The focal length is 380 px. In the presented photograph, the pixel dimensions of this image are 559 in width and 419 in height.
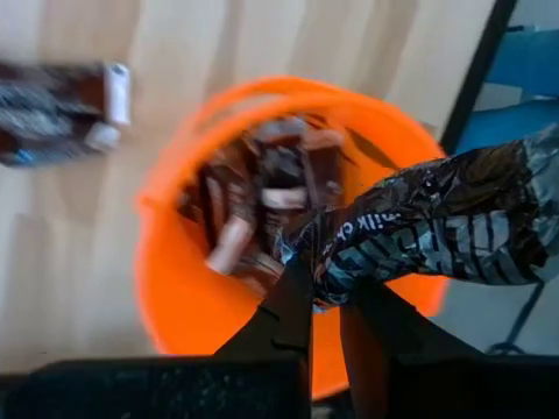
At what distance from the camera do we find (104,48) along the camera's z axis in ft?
0.681

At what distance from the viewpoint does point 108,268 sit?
249mm

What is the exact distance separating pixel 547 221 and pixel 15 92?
228mm

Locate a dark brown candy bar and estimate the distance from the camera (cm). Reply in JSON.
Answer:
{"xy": [462, 228], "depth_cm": 7.0}

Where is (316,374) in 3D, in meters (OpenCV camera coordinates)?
(0.019, 0.084, 0.190)

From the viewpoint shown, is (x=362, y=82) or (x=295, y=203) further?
(x=362, y=82)

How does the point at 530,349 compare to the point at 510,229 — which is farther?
the point at 530,349

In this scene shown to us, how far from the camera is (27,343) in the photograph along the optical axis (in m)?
0.248

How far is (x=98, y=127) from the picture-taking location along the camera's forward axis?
21.0cm

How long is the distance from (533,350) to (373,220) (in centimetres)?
248.9

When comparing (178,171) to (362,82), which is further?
(362,82)

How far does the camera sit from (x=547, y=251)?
6.4cm

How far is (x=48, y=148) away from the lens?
0.198m

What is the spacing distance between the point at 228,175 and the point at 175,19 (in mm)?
94

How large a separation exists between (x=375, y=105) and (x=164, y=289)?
111 mm

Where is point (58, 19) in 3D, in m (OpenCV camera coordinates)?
(-0.114, -0.098, 0.197)

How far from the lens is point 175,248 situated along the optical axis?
0.176m

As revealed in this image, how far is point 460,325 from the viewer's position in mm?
1710
